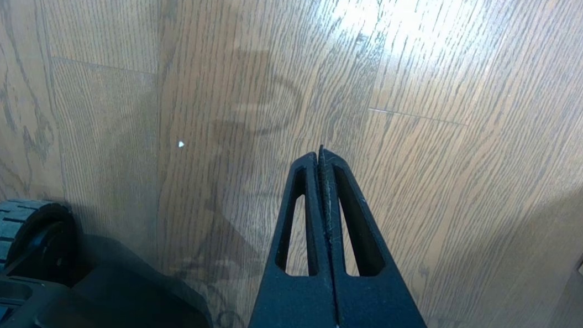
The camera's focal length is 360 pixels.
Need depth of the point at column 516, row 268 from the camera.
A) 2276 mm
B) 518 mm
C) 1086 mm
B)
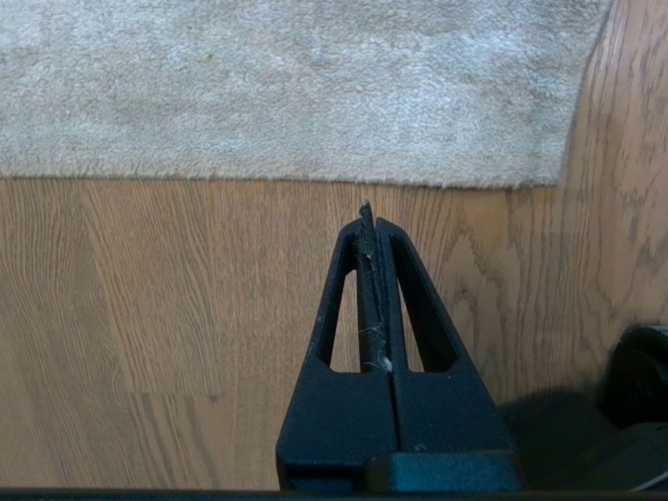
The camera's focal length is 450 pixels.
Need depth of the point at column 406, row 175 from the camera.
A) 711 mm
B) 425 mm
B)
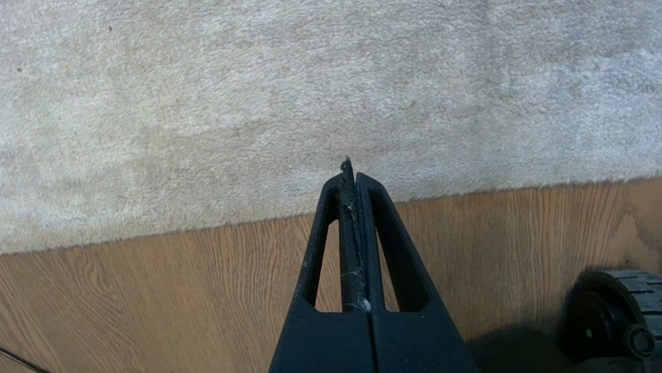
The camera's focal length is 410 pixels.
Need depth of the point at column 593, row 270 from the camera.
A) 198 mm
B) 523 mm
C) 849 mm
D) 322 mm
B)
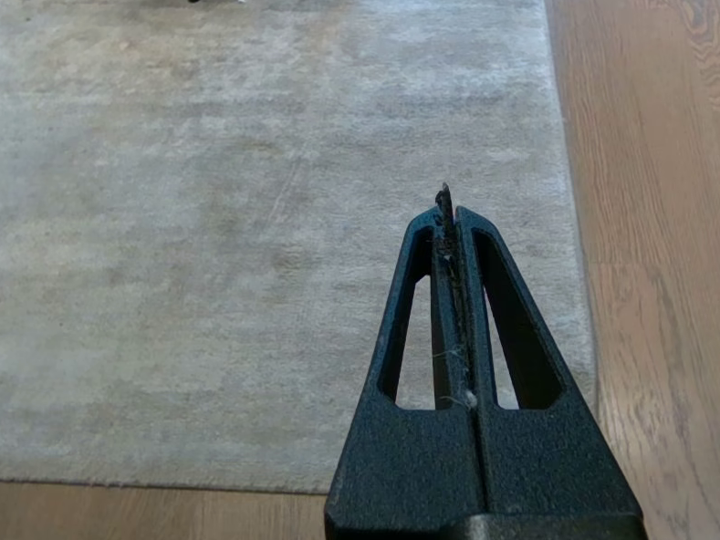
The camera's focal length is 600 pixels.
Need depth of the point at column 660, row 300 from the camera.
A) 391 mm
B) 806 mm
B)
